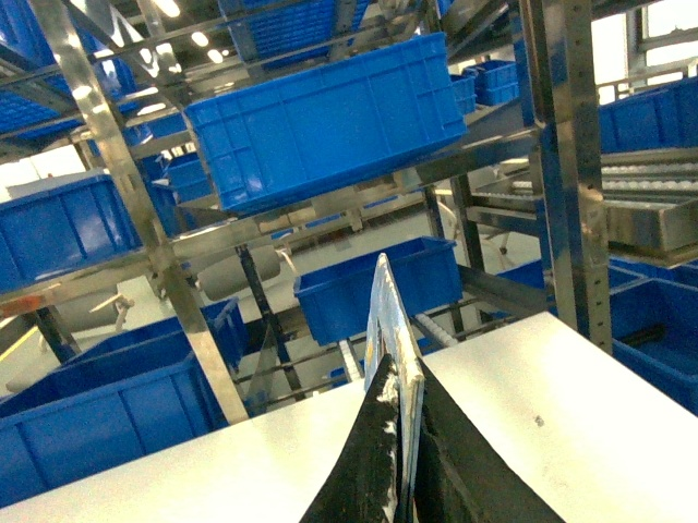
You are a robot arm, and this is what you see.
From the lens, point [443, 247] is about 120 cm away.
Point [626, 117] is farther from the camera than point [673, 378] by 41 cm.
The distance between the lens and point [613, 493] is 49 cm.
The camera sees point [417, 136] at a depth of 69 cm.
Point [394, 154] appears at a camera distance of 68 cm.
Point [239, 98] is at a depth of 63 cm.
